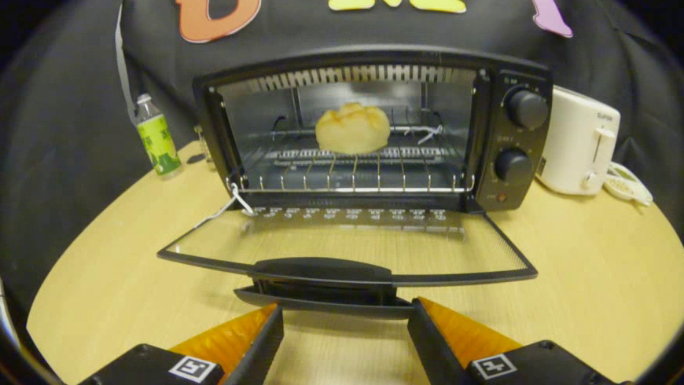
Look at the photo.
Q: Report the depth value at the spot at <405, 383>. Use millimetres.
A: 114 millimetres
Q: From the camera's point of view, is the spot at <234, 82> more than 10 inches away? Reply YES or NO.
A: NO
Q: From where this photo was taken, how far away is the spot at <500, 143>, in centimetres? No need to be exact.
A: 19 centimetres
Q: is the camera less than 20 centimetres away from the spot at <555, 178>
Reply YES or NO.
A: NO
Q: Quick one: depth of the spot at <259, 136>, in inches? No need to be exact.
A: 12 inches
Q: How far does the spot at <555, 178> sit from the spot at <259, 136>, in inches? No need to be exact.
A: 17 inches
